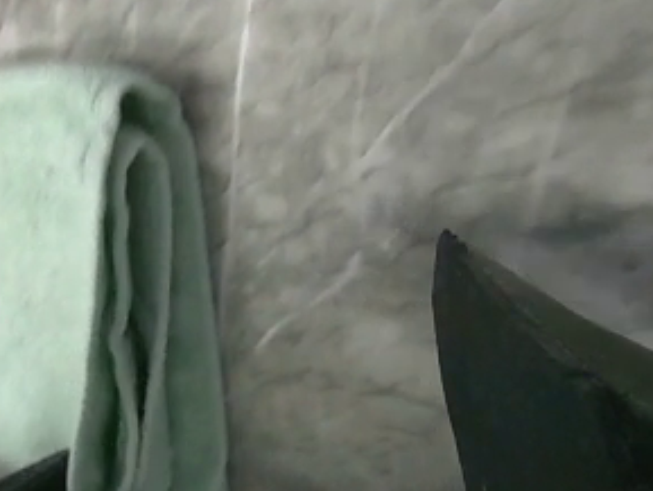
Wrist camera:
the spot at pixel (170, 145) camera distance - 213 mm.
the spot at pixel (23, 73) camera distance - 230 mm.
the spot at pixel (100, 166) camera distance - 202 mm.
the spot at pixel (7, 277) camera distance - 265 mm.
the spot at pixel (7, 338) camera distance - 276 mm.
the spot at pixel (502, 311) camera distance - 114 mm.
